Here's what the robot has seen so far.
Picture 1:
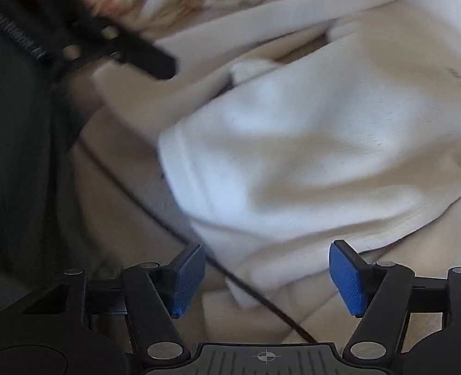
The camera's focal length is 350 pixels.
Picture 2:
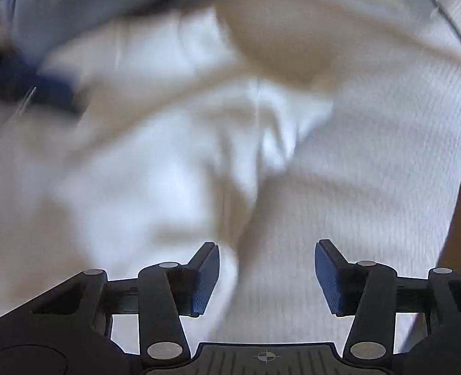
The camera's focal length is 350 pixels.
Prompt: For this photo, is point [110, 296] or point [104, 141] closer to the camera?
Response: point [110, 296]

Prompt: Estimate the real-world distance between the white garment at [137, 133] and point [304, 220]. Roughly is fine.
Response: about 15 cm

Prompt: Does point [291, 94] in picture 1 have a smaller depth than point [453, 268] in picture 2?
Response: yes

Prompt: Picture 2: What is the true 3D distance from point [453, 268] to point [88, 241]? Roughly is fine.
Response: about 70 cm

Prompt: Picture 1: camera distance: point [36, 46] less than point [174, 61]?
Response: yes

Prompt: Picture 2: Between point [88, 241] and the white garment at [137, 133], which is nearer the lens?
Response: point [88, 241]

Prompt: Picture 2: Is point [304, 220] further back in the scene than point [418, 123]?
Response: no

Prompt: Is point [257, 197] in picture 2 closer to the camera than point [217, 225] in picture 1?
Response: no

